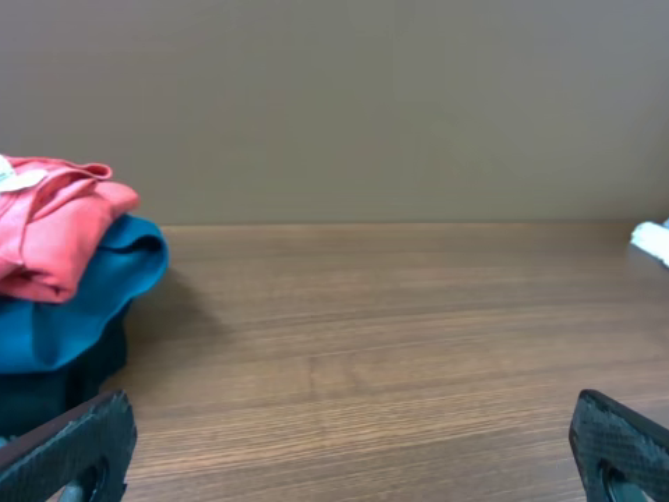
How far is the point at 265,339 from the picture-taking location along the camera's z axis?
16.18 inches

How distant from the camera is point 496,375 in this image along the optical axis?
1.271 feet

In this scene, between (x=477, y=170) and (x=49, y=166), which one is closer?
(x=49, y=166)

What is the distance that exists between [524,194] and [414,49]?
0.293m

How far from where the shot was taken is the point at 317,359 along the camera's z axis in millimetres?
392

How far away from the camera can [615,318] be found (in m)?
0.482

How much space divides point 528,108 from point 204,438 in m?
0.584

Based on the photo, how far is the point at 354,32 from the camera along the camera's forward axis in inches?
21.00

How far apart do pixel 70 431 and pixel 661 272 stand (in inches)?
28.13

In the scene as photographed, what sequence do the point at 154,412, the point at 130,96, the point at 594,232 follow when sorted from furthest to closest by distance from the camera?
the point at 594,232, the point at 130,96, the point at 154,412

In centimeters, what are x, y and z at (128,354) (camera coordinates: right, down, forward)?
(-16.9, 8.6, 38.1)

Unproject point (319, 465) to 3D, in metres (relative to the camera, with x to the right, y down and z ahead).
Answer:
(-0.009, 0.142, 0.299)

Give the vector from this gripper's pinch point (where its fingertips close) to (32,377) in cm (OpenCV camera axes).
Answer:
(-17.5, 3.8, 16.8)

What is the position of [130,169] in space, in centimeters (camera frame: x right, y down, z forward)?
(-24.9, -10.0, 56.5)

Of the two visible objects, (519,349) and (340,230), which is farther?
(340,230)

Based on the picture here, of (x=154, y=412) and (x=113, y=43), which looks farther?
(x=113, y=43)

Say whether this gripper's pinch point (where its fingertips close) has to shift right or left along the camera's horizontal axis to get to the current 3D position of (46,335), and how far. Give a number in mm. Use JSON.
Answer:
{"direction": "left", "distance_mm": 176}

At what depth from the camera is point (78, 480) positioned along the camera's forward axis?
0.274ft

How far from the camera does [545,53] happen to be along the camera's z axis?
1.936ft

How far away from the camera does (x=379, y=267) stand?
0.549 meters

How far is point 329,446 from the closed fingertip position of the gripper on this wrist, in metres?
0.239

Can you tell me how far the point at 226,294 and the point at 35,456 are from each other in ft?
1.329

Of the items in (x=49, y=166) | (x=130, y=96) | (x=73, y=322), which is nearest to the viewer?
(x=73, y=322)

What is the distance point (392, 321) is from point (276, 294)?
0.123 metres

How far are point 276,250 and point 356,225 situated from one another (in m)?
0.142

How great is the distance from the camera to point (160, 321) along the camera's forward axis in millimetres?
424

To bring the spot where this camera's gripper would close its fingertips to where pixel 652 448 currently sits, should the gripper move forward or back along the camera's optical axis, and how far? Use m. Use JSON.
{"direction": "back", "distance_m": 0.027}
